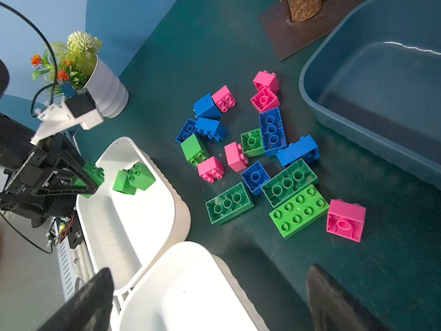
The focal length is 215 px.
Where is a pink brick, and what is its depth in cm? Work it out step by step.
Position in the image: (346, 221)
Edge pixels: (341, 237), (349, 203)
Apparent size = sqrt((349 - 341)^2 + (237 - 203)^2) = 35 px
Physical size: about 3.8 cm
Distance = focal length * physical size / apparent size = 215 * 3.8 / 35 = 23.3 cm
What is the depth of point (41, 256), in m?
0.52
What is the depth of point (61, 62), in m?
0.47
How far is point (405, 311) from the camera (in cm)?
19.9
